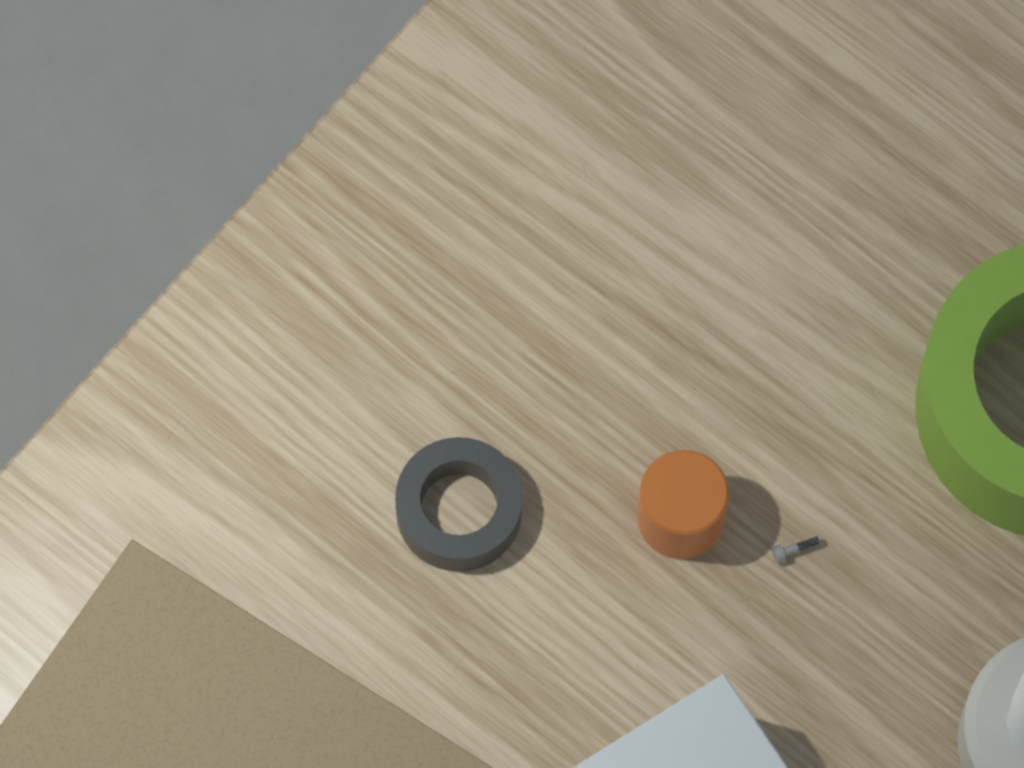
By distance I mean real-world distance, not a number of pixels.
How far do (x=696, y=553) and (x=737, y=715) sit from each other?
0.095m

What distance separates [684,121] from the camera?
1.933 m

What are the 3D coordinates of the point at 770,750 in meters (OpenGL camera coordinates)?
(0.102, -0.145, -1.790)

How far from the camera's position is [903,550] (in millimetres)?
1872

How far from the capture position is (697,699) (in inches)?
70.72

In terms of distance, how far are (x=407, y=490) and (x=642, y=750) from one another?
0.155 m

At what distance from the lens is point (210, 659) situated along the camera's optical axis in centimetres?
182.6

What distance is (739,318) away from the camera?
1905 mm

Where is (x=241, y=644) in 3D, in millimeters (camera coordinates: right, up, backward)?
(-109, -105, -1828)

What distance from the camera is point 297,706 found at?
5.971ft

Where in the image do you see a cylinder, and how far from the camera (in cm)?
(682, 504), 184.0 cm

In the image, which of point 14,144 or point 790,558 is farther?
point 14,144

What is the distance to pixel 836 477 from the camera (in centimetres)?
188.2

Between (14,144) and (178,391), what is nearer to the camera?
(178,391)

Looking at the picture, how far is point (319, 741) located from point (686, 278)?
10.20 inches

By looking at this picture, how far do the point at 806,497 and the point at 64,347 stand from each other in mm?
985

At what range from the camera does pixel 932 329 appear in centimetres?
185.3
